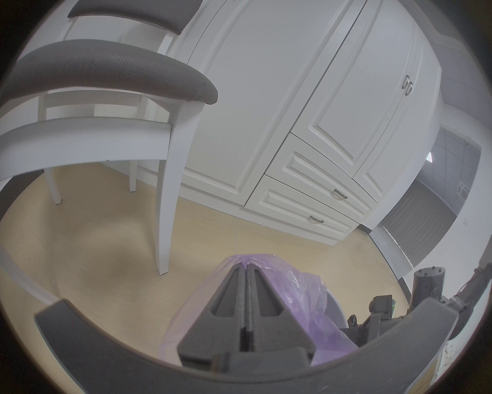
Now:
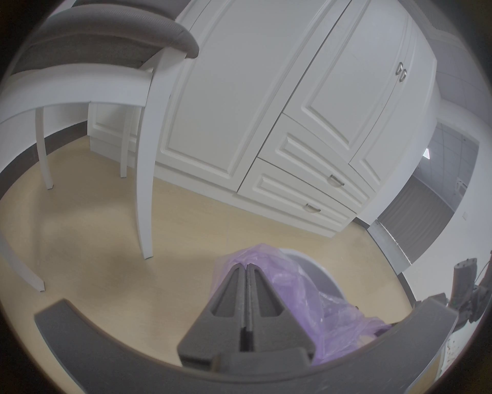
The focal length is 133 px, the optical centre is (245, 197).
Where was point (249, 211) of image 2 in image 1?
[256, 223]
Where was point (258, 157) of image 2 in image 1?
[265, 174]
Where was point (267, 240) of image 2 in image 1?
[273, 251]
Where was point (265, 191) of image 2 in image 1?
[271, 205]
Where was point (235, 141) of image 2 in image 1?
[243, 159]
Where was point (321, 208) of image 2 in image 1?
[324, 219]
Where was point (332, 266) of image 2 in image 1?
[334, 274]
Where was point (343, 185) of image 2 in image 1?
[346, 198]
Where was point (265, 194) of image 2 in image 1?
[271, 207]
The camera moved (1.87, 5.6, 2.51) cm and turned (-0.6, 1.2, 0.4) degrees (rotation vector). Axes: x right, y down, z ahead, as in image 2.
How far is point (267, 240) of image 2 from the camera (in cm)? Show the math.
In image 1: (273, 251)
Lens distortion: small
Without the rotation = (273, 251) rotated by (0.6, -1.2, -0.4) degrees = (270, 249)
Shift in y = 249 − 240 = 9 px, too small to triangulate
Depth ≈ 56.2 cm
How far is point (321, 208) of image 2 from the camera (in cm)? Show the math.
In image 1: (324, 219)
Lens distortion: too large to triangulate
Depth ≈ 66.0 cm
